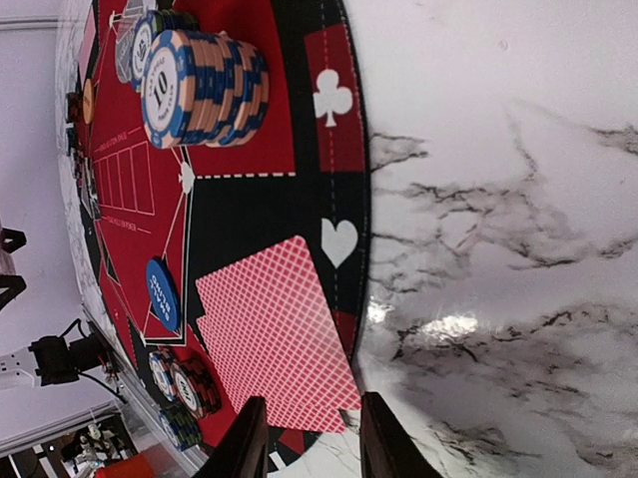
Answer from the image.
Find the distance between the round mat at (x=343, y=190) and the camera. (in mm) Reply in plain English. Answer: The camera is 95 millimetres from the round mat at (x=343, y=190).
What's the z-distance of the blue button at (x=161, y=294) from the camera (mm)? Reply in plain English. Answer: 203 millimetres.
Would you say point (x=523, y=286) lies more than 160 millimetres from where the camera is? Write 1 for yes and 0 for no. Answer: 0
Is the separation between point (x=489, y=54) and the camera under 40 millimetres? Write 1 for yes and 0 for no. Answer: 0
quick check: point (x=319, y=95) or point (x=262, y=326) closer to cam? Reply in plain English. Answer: Point (x=319, y=95) is closest.
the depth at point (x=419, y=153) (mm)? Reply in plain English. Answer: That's 79 millimetres.
